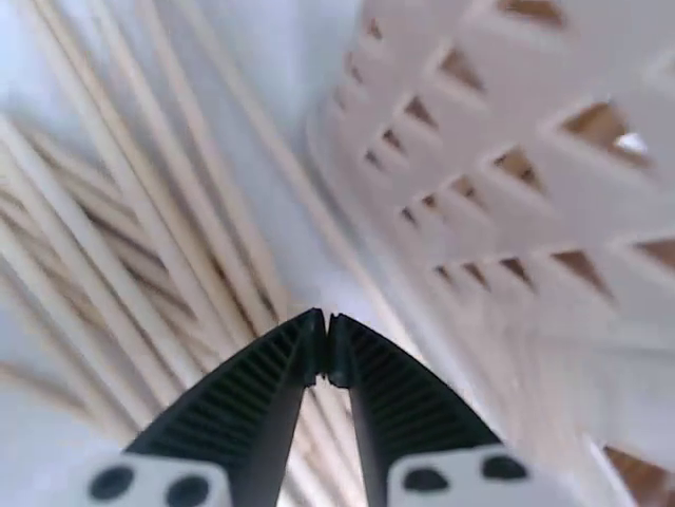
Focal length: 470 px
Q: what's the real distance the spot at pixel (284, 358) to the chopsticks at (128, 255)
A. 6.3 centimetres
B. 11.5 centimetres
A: A. 6.3 centimetres
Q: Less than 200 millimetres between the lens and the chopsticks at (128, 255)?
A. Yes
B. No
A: A. Yes
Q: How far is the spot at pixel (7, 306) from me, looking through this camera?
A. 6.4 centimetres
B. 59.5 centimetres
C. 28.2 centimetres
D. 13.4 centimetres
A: D. 13.4 centimetres
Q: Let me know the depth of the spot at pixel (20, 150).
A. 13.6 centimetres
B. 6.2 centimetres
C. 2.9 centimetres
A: A. 13.6 centimetres
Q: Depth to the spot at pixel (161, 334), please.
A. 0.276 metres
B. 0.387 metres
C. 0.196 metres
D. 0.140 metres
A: D. 0.140 metres
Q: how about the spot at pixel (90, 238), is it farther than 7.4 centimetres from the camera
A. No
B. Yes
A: B. Yes
